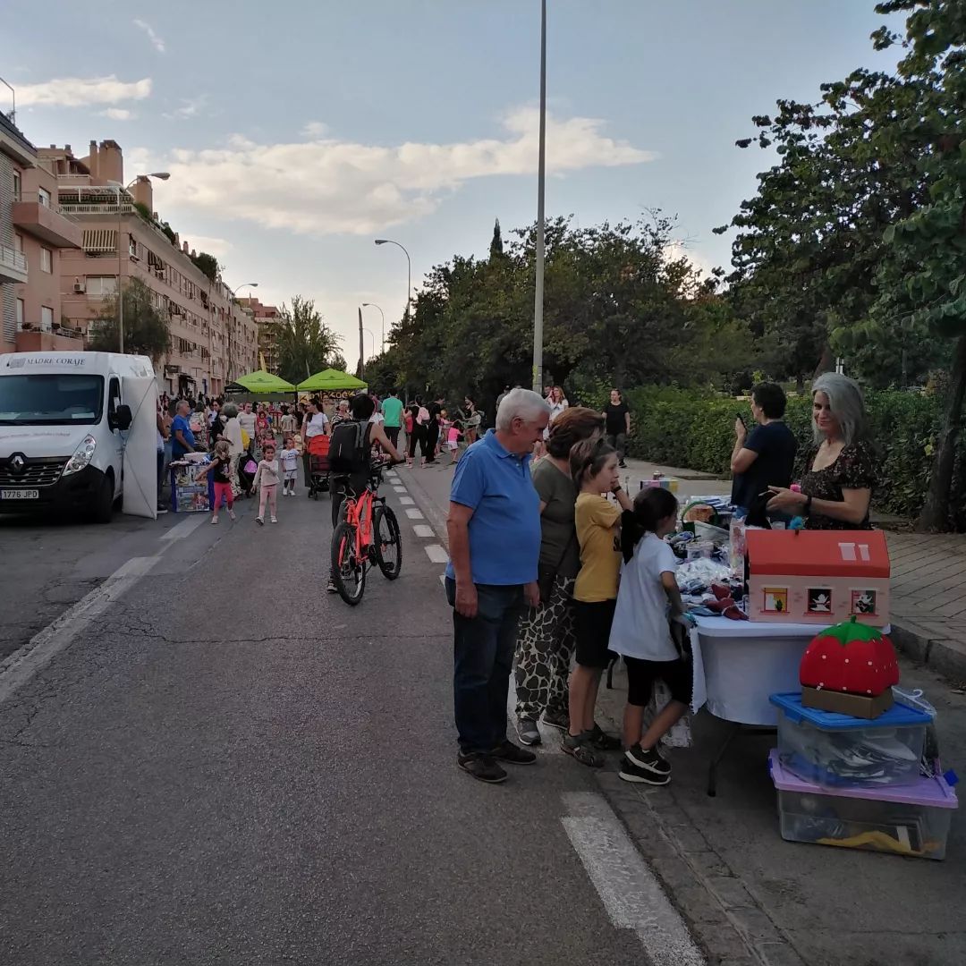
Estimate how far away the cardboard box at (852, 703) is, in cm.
376.4
